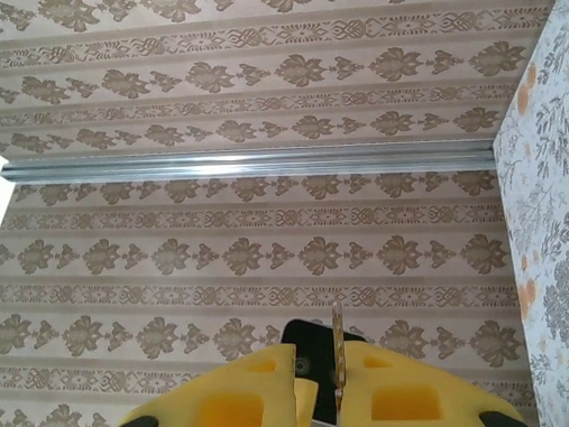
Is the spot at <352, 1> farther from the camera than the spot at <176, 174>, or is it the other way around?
The spot at <176, 174>
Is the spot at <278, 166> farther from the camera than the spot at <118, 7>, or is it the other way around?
The spot at <278, 166>
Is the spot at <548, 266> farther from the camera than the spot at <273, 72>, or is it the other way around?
The spot at <273, 72>
